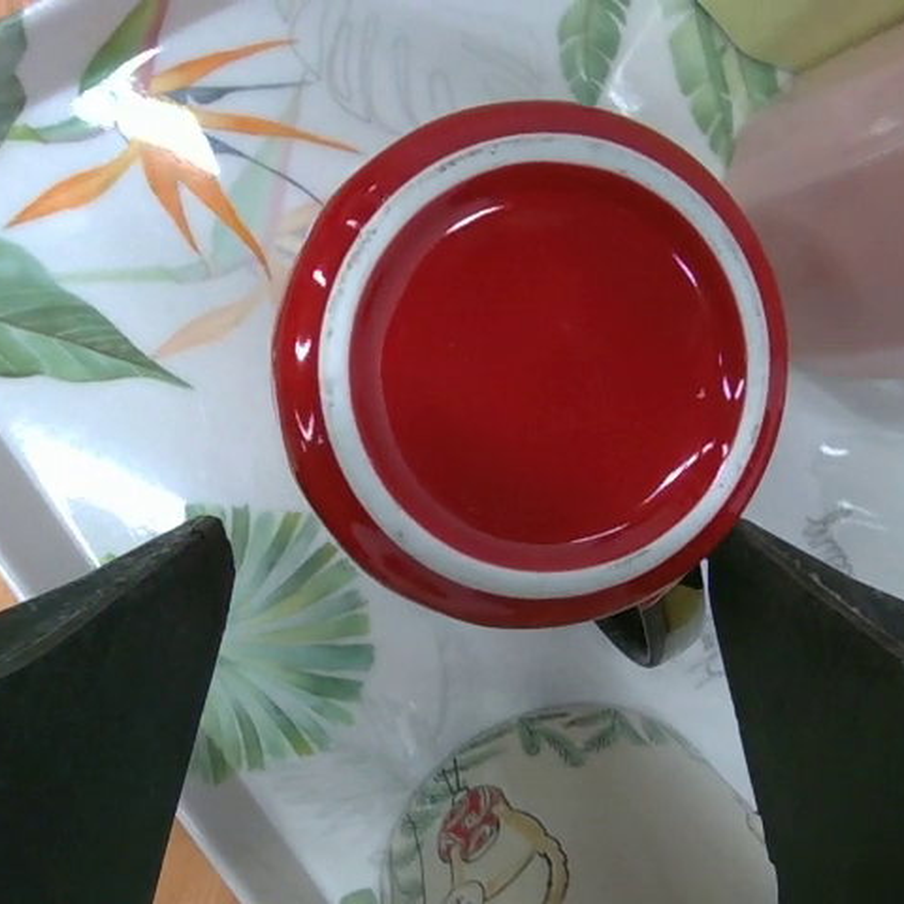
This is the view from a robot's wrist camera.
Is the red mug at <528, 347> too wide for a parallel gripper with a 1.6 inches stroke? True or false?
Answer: True
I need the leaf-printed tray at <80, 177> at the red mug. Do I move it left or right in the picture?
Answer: Right
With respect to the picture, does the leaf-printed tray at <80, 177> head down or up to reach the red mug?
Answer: Down
